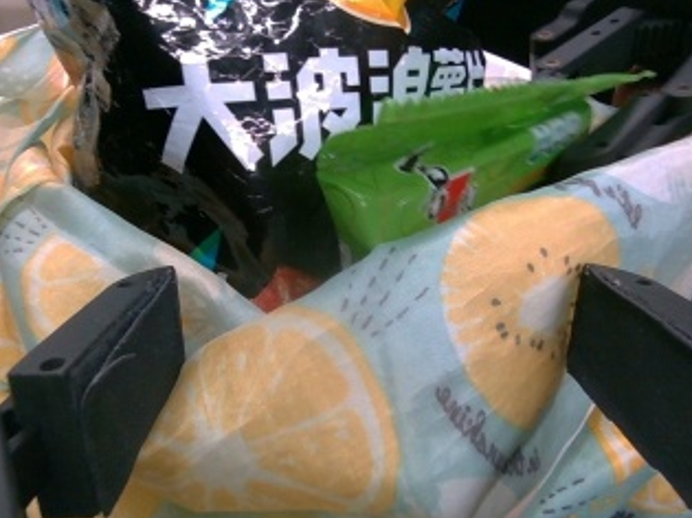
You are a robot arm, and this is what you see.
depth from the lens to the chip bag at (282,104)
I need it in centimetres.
9.4 centimetres
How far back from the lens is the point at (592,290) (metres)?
0.084 metres
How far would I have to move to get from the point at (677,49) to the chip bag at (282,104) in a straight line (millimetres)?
158 millimetres
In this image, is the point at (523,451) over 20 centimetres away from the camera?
nope
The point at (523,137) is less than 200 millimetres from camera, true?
yep
